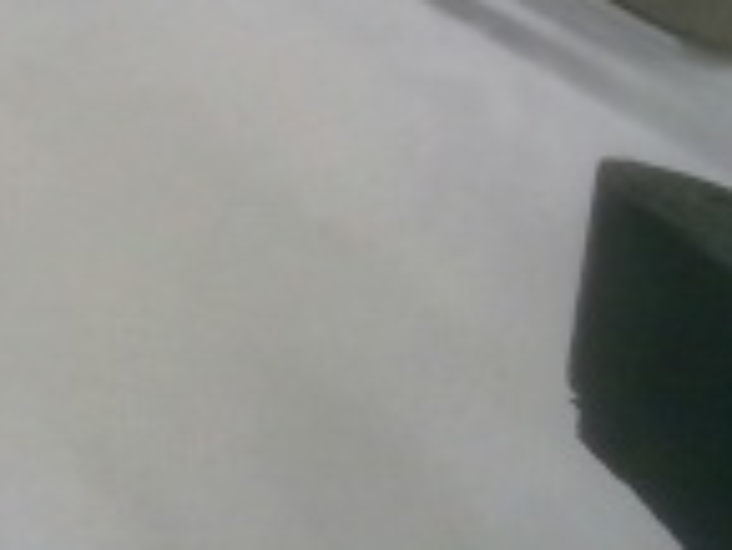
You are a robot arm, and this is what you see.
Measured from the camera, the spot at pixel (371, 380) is 20.7 cm away.
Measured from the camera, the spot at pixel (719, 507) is 9.1 cm away.
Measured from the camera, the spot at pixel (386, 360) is 20.9 cm away.
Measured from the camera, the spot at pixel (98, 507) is 19.2 cm away.
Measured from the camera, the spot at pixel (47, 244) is 22.3 cm away.
